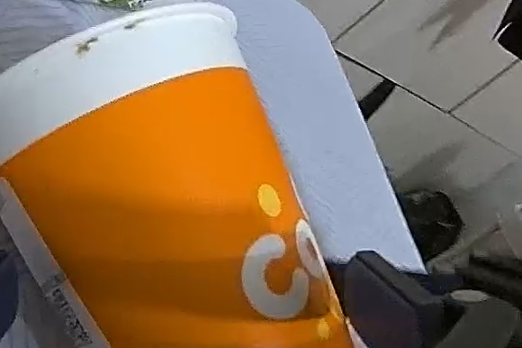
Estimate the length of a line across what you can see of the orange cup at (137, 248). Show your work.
Actual span: about 6.8 cm
Edges: (39, 286), (295, 189)
Span in the image = sqrt((295 - 39)^2 + (286 - 189)^2) = 274 px
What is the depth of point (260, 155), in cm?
16.3
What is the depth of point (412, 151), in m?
1.204
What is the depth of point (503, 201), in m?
1.342
